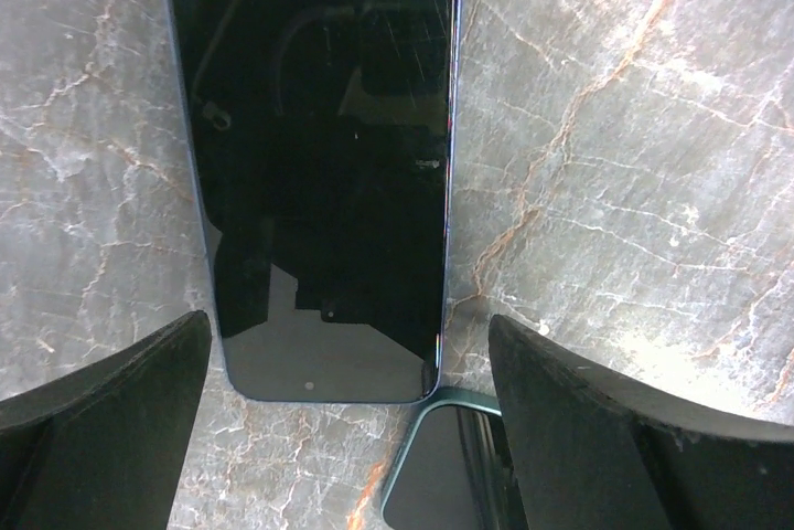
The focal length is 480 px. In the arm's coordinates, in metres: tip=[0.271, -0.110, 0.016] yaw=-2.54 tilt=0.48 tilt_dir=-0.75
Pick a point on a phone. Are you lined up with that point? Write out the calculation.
Phone: pixel (320, 77)
Spot straight below the gripper: (350, 324)
Offset right in the picture ≈ -0.008 m
Offset up in the picture ≈ 0.072 m
Picture right, in the arm's axes = (cos(yaw), sin(yaw)) = (cos(-2.54), sin(-2.54)) = (-0.824, -0.566)
Picture up, in the arm's axes = (-sin(yaw), cos(yaw)) = (0.566, -0.824)
Move = offset right × picture right + offset up × picture up = -0.008 × (-0.824, -0.566) + 0.072 × (0.566, -0.824) = (0.047, -0.055) m
New position = tip + move = (0.271, -0.110) + (0.047, -0.055) = (0.318, -0.165) m
Length of the move = √(0.047² + (-0.055)²) = 0.072 m
Lined up (within 0.02 m)? 0.072 ≥ 0.02, so no
